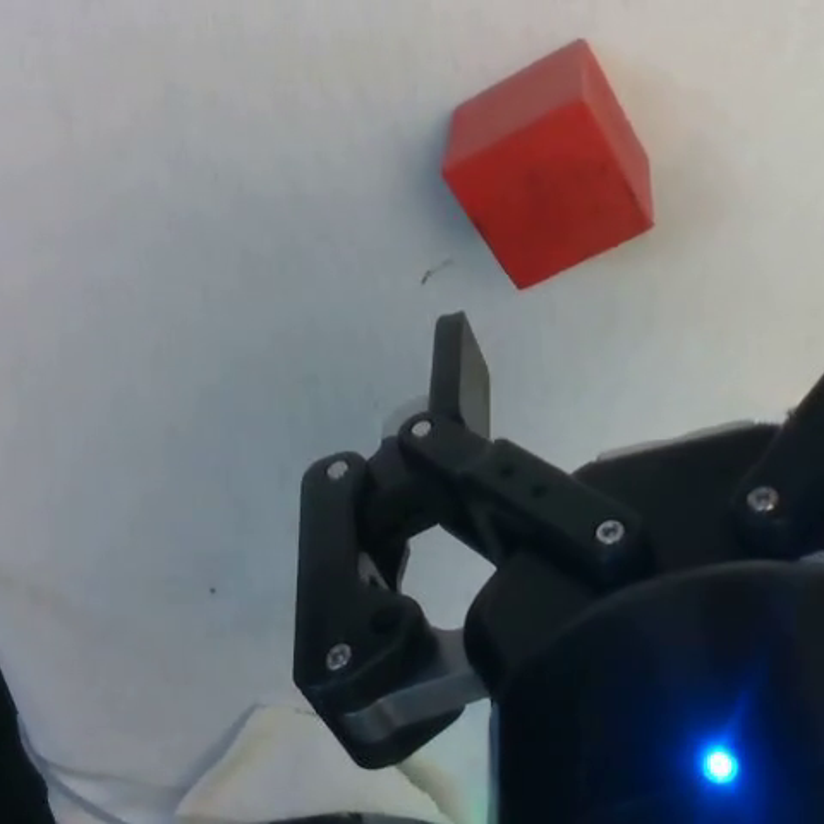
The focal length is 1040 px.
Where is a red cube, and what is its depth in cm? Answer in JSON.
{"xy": [546, 162], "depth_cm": 31.3}
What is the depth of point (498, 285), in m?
0.399
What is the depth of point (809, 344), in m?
0.407
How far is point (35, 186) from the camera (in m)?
0.384
